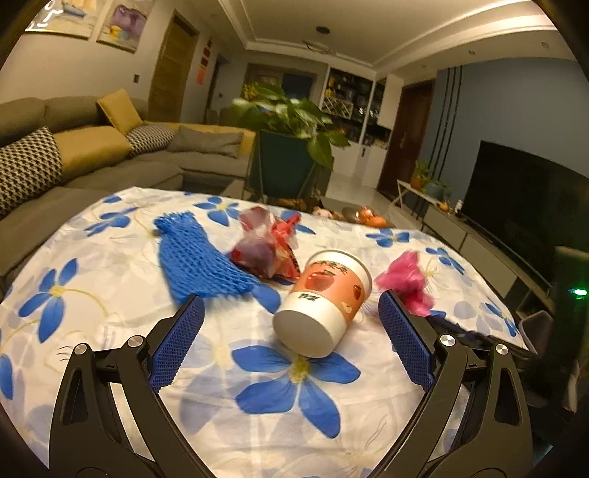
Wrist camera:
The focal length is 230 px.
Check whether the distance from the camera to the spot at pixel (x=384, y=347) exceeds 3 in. yes
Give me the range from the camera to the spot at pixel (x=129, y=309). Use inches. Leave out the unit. 5
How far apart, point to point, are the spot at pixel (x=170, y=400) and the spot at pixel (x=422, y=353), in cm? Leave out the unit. 14
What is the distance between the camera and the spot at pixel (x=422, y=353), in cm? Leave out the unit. 6
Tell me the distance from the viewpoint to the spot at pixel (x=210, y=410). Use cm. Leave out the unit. 10
